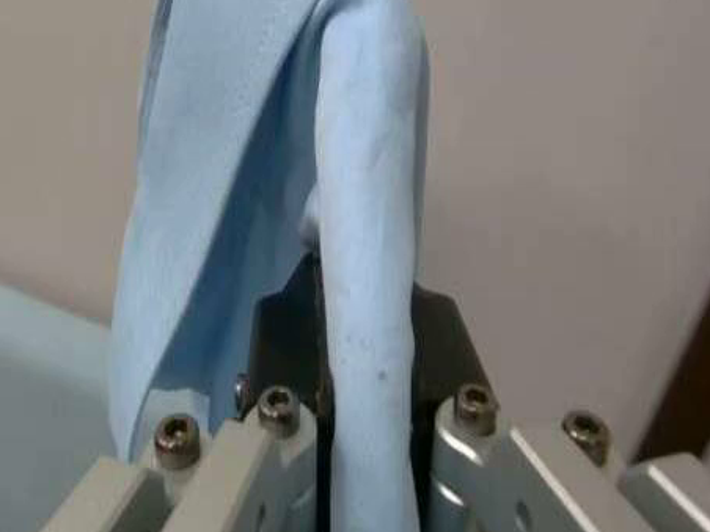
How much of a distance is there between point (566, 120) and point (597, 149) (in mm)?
42

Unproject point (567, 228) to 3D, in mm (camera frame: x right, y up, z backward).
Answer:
(239, 31, -609)

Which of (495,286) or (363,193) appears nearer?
(363,193)

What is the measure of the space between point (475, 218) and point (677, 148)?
0.204m

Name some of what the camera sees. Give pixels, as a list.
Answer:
- fabric (363, 229)

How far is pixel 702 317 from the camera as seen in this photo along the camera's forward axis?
607 millimetres

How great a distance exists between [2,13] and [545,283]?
749 mm

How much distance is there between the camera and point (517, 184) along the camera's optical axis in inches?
23.82

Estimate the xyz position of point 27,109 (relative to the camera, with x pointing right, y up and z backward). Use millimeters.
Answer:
(-469, 170, -685)

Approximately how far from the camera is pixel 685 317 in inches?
24.10

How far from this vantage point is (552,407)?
676 mm

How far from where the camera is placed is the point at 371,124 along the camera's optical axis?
115 millimetres

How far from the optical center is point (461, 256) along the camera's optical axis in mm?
644

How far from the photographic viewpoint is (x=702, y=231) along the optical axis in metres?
0.582

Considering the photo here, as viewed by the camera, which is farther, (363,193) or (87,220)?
(87,220)

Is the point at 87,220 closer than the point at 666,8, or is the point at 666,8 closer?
the point at 666,8

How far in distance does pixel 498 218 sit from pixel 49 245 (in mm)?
651

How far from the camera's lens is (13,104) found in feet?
2.252
